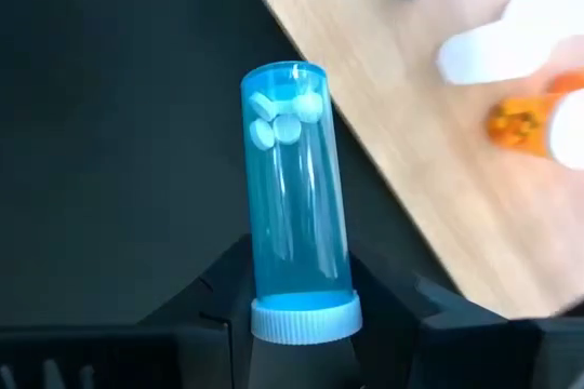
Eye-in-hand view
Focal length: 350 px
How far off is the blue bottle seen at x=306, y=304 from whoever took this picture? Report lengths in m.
0.074 metres.
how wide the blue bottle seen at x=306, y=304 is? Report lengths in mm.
23 millimetres.
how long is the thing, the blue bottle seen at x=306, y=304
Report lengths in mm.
65 millimetres.
